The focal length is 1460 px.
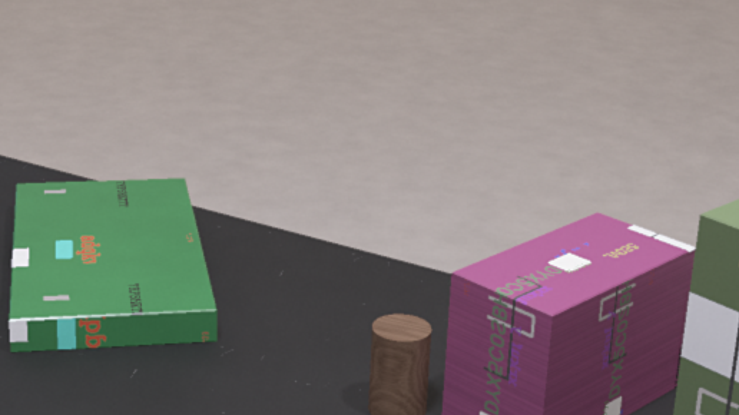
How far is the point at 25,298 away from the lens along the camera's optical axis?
2.770ft

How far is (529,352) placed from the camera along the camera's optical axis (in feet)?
2.38

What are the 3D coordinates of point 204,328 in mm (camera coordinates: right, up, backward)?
(-96, -70, -846)

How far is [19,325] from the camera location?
821 mm

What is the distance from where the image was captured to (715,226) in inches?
23.71

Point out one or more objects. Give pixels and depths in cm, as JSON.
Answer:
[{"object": "cylinder", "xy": [400, 368], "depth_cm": 76.3}, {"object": "box", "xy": [108, 266], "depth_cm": 88.9}]

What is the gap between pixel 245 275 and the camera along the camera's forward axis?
93.6 centimetres

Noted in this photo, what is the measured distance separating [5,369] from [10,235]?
0.19 m

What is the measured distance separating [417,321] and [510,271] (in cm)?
6.0

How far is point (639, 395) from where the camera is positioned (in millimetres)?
797

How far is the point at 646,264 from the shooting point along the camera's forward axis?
0.77 m

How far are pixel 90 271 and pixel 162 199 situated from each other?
0.12 m

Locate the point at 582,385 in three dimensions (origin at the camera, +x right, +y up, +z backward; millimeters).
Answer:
(108, -91, -750)

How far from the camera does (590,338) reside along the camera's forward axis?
74.2cm
